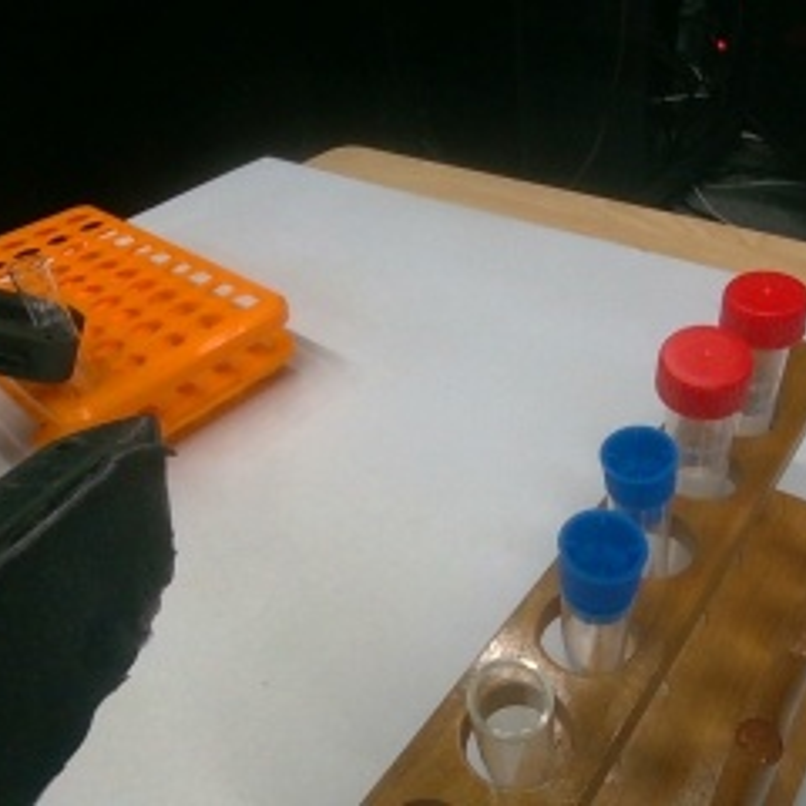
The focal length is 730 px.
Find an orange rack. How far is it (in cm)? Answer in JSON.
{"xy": [186, 344], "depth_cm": 35.7}
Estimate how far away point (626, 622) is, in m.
0.143
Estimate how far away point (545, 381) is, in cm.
37.6
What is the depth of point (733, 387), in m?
0.160
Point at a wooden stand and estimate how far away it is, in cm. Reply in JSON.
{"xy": [690, 730], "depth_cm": 21.3}
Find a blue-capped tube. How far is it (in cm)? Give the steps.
Location: (599, 535)
Endpoints: (562, 591), (636, 591)
Span in the image = 636 - 562 = 74 px
Physical span ≈ 1.3 cm
Distance from the camera = focal length * physical span / span in the image = 730 * 1.3 / 74 = 12.8 cm
